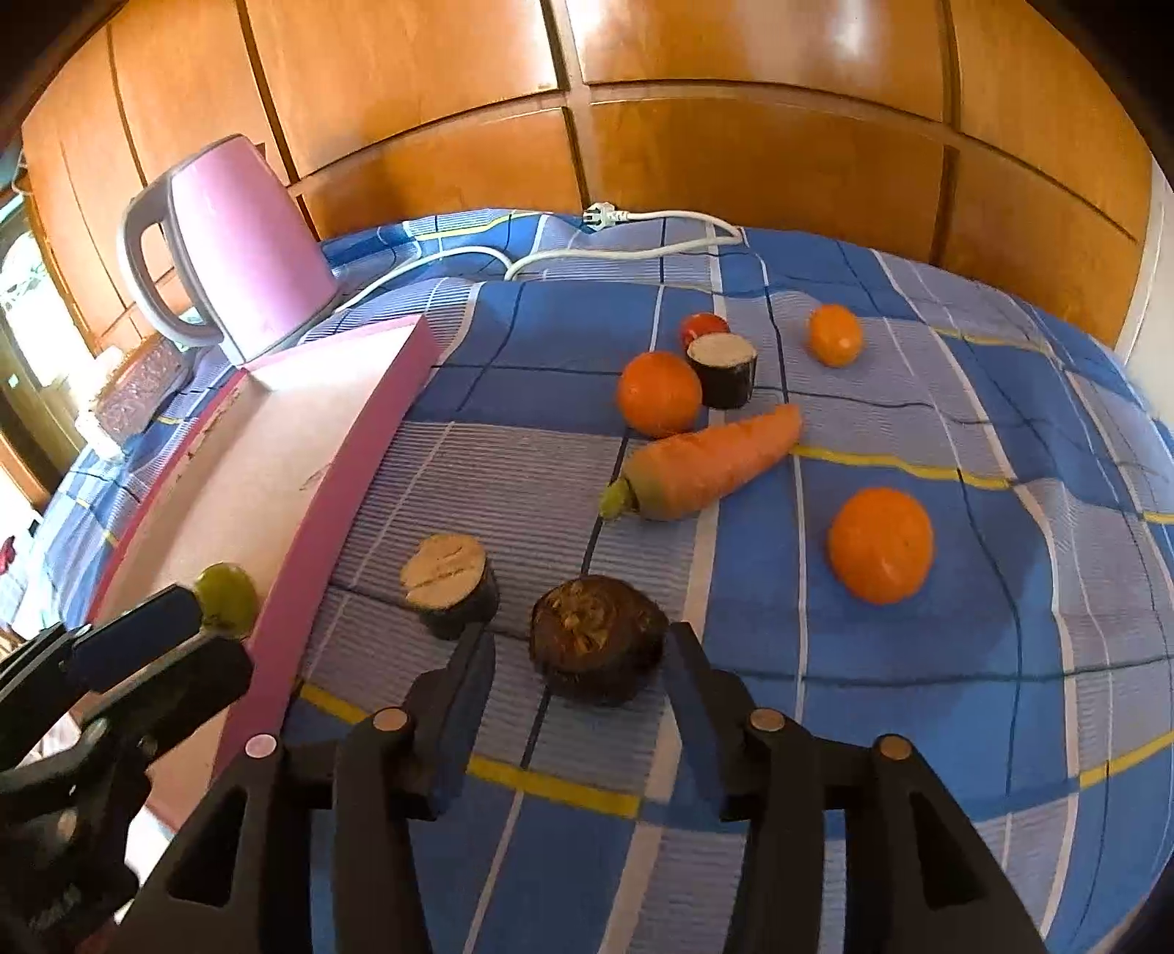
[request] If a plate must go to the left of both the carrot and the pink kettle in the image, which one must it go beside, the carrot or the pink kettle?
[reply] the pink kettle
[request] For someone standing behind the camera and facing the same way, is the carrot to their left or right of the pink kettle?
[reply] right
[request] Hit the small yellow-green fruit seen at (226, 594) from its left side, as seen in the image: would it move toward the picture's middle?
[reply] yes
[request] Relative to the small yellow-green fruit seen at (226, 594), is steering to the right a move toward or away from it?
[reply] away from
[request] With depth measured from the camera, does `depth(the carrot) < depth(the pink kettle)` hold?
[reply] yes
